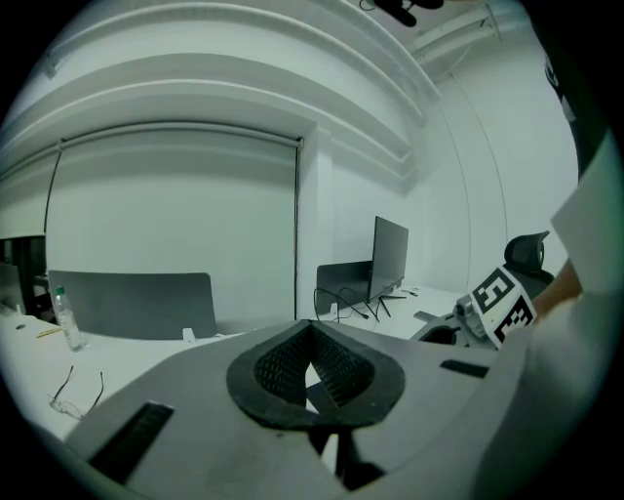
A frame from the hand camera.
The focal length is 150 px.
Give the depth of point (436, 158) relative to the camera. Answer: 0.956 meters.
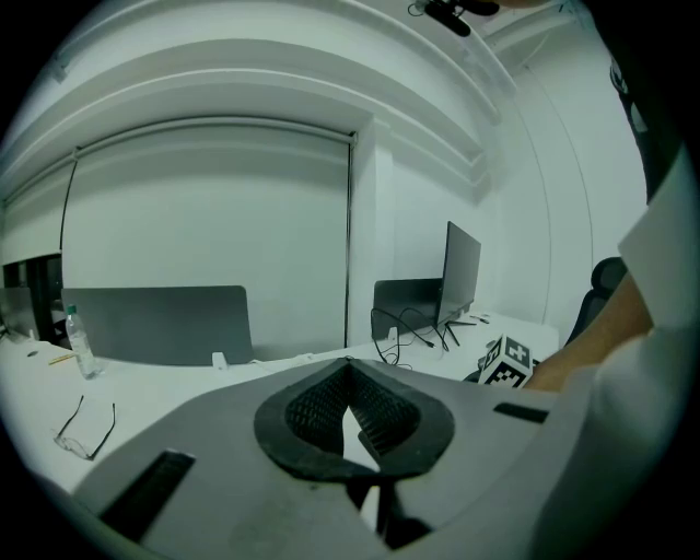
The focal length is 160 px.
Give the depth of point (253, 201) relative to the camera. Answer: 0.628 meters.
